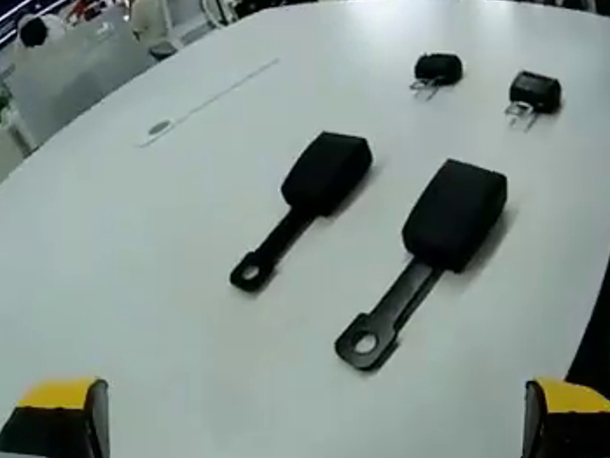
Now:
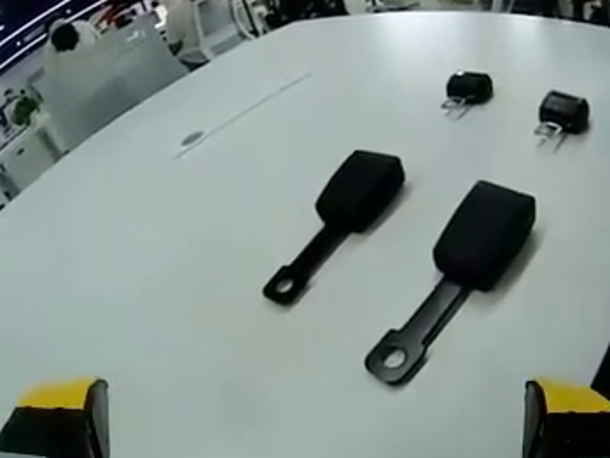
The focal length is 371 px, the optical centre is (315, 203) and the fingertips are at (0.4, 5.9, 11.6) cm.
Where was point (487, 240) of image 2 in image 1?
[457, 220]
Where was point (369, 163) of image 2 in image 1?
[335, 145]
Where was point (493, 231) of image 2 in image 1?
[464, 211]
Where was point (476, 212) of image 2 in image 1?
[445, 192]
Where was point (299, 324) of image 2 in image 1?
[268, 311]
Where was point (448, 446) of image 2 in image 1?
[423, 433]
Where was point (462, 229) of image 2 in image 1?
[431, 210]
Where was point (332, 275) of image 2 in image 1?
[299, 260]
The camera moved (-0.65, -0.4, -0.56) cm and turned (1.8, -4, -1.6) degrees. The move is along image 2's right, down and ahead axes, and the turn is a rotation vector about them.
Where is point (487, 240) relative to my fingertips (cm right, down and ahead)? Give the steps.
In image 1: (457, 220)
Lens distortion: too large to triangulate
Depth by eye: about 21.8 cm
Right of the camera: about 10.9 cm
Down from the camera: about 2.4 cm
Offset = (right, down, depth) - fingertips = (10.9, 2.4, 21.8) - (0.4, 5.9, 11.6) = (10.5, -3.5, 10.2) cm
Between the fingers? no
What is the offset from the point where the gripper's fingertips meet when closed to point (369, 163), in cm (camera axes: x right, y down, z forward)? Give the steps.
In image 1: (335, 145)
Lens distortion: small
Corrected for the turn = (335, 145) rotated by (-1.8, 4, 1.6) degrees = (362, 158)
Parallax in x = 362 - 369 = -7 px, too small to triangulate
Depth by eye: about 31.7 cm
Right of the camera = (x - centre x) * depth / focal length = (369 - 315) * 31.7 / 371 = 4.6 cm
Down from the camera = (y - centre y) * depth / focal length = (163 - 203) * 31.7 / 371 = -3.4 cm
Offset = (right, down, depth) - fingertips = (4.6, -3.4, 31.7) - (0.4, 5.9, 11.6) = (4.2, -9.3, 20.1) cm
Between the fingers? no
